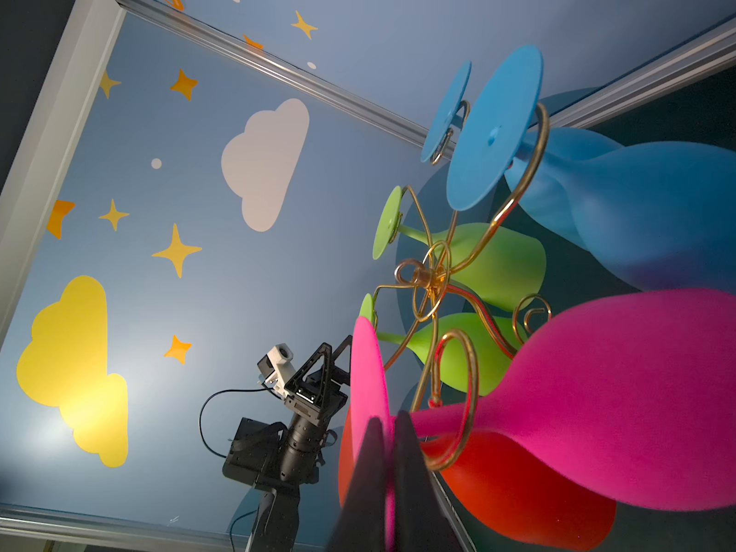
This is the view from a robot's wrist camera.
In camera coordinates, the spot at 176,356 has a depth of 29.5 in.
Of the spot at 569,189 and the spot at 209,495, the one sitting further away is the spot at 209,495.
The spot at 119,346 is more remote from the camera than the spot at 650,96 by 14.0 in.
Of the spot at 190,397 and the spot at 444,273, the more remote from the camera is the spot at 190,397.
The distance of the spot at 650,96 from the spot at 190,397 is about 39.0 in.
